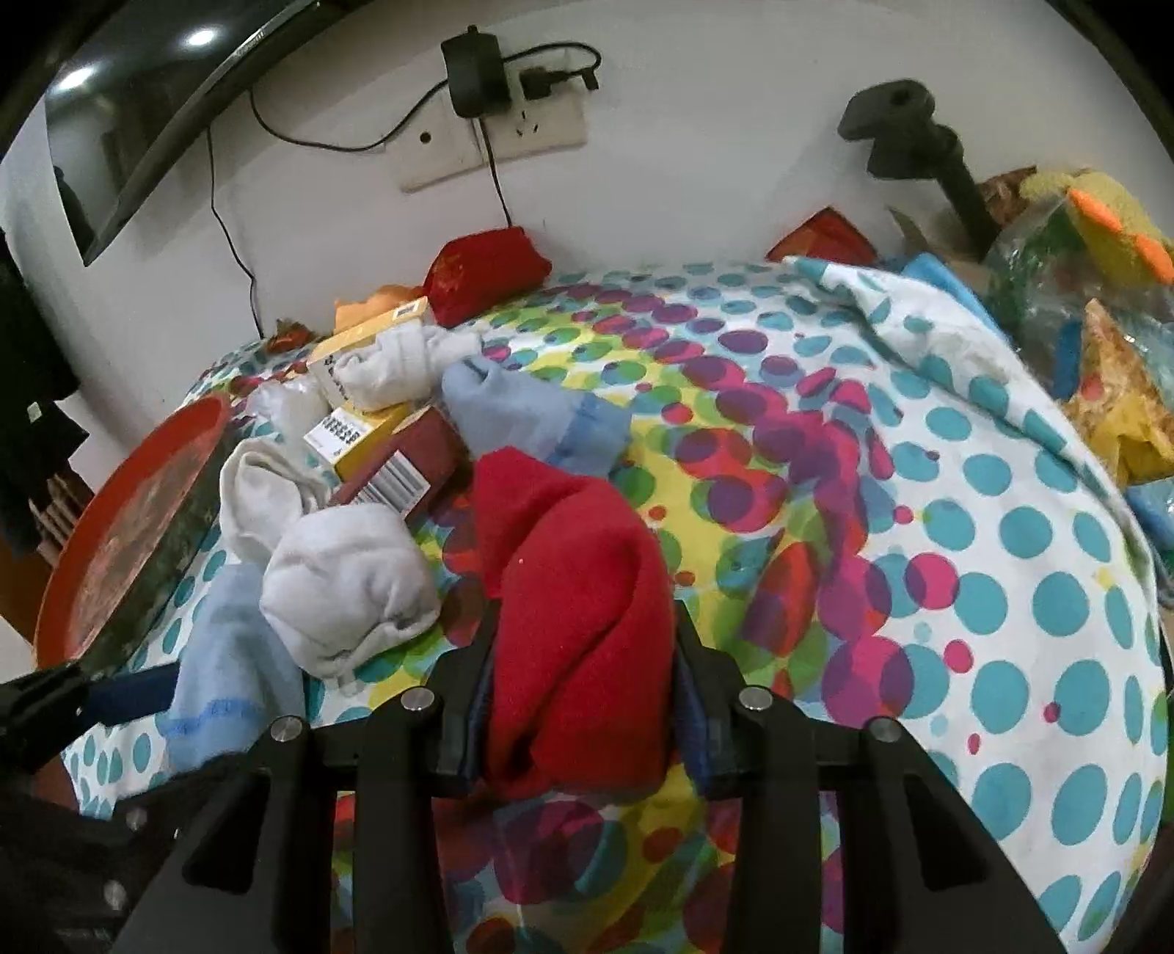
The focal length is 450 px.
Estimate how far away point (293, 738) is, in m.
0.06
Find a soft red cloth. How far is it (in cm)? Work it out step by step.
Position in the image: (572, 564)
Opposite edges: (499, 623), (674, 616)
Span in pixels = √((674 - 499)² + (623 - 616)²) = 175 px
True span ≈ 3.8 cm
Depth = focal length × true span / span in pixels = 450 × 3.8 / 175 = 9.8 cm
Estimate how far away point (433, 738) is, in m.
0.07
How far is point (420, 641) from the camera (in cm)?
14.5
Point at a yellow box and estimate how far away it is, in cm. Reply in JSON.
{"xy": [344, 439], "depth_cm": 19.9}
